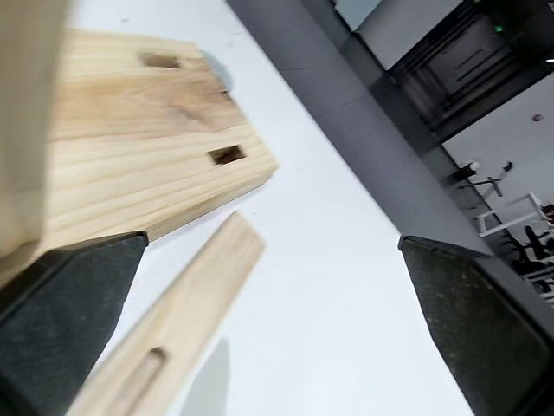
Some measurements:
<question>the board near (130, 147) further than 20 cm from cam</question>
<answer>No.</answer>
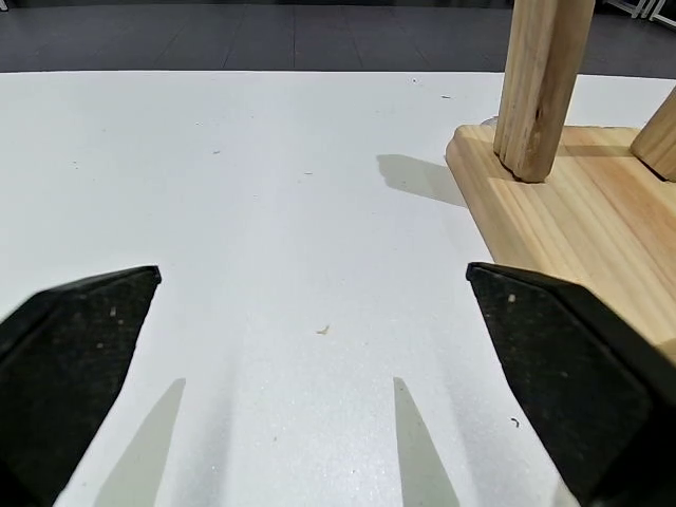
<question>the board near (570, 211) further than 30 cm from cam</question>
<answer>No.</answer>
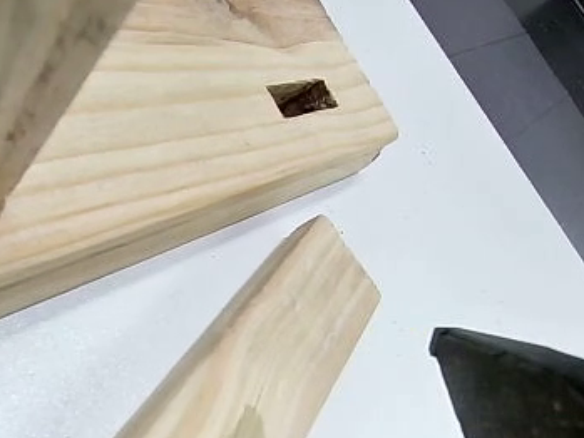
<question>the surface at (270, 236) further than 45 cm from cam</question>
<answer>No.</answer>
